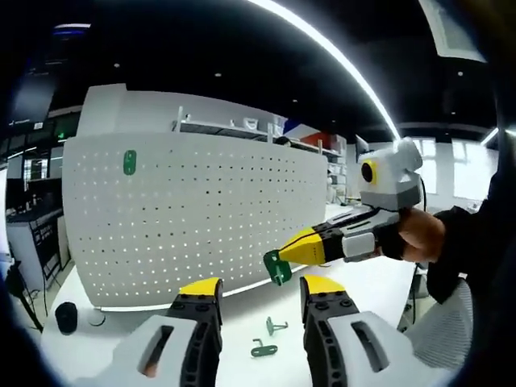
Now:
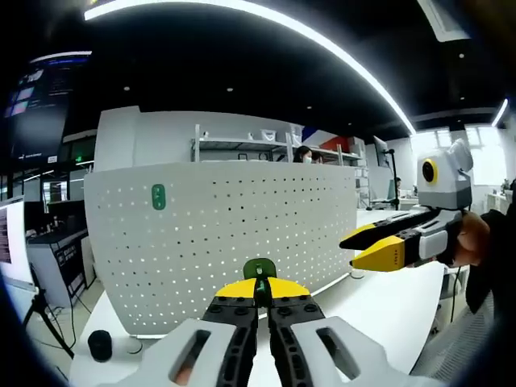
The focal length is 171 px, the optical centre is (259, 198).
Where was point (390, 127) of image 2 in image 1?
[375, 130]
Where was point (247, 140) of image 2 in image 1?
[228, 127]
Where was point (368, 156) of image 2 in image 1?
[349, 154]
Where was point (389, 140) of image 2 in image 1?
[373, 142]
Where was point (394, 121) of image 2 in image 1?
[380, 125]
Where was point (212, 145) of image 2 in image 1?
[193, 128]
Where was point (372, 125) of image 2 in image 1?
[356, 126]
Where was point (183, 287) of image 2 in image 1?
[145, 255]
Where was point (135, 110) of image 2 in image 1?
[122, 88]
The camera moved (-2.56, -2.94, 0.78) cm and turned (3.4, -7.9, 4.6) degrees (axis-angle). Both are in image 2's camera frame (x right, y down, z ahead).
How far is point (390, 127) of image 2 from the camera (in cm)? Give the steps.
Match in image 1: (375, 130)
Lens distortion: too large to triangulate
Depth by eye: about 374.0 cm
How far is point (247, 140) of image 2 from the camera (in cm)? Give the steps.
Match in image 1: (228, 127)
Lens distortion: small
Corrected for the turn = (228, 127) rotated by (-3.4, 7.9, -4.6) degrees = (247, 141)
Disparity in y = 141 - 140 = 1 px, too small to triangulate
Depth by eye: about 245.7 cm
